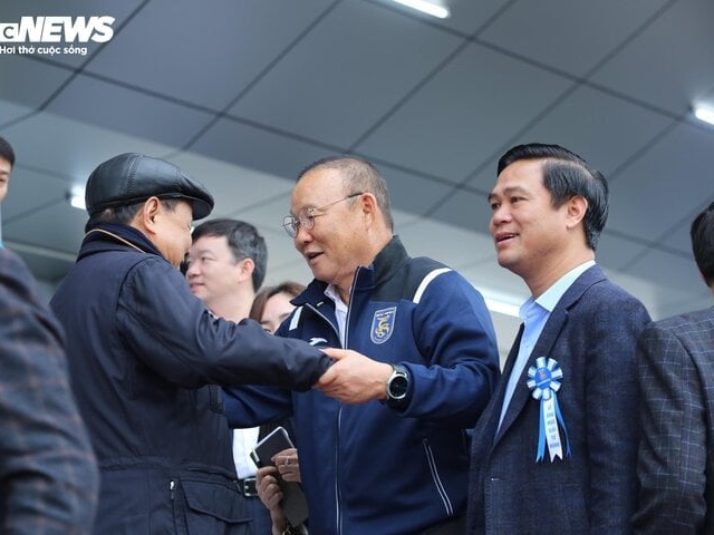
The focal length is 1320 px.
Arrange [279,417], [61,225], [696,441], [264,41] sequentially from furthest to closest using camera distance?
1. [61,225]
2. [264,41]
3. [279,417]
4. [696,441]

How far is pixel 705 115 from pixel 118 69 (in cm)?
338

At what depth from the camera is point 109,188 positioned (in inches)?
125

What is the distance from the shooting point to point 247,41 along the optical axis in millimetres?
6322

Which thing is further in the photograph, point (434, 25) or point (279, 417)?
point (434, 25)

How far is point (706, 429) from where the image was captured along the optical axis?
266cm

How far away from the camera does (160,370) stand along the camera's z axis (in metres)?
2.87

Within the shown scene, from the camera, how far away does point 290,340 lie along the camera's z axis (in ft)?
9.82

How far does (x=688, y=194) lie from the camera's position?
8.15m

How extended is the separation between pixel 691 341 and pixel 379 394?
725mm

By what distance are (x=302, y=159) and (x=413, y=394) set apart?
13.9 feet

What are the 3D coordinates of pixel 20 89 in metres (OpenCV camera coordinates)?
(-1.60, -0.85, 6.24)

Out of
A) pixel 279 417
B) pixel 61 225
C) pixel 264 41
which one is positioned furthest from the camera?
pixel 61 225

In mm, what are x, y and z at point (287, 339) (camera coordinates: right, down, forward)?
(-158, 163, 2983)

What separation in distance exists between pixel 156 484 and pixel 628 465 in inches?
39.2

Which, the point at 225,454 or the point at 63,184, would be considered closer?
the point at 225,454

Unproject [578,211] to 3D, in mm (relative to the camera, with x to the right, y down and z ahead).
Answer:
(531, -135, 3165)

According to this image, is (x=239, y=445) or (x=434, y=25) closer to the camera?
(x=239, y=445)

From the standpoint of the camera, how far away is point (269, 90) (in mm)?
6616

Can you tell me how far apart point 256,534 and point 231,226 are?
1.34 meters

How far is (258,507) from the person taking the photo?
13.2 feet

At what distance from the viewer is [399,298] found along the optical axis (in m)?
3.36

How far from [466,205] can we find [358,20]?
1.77 meters
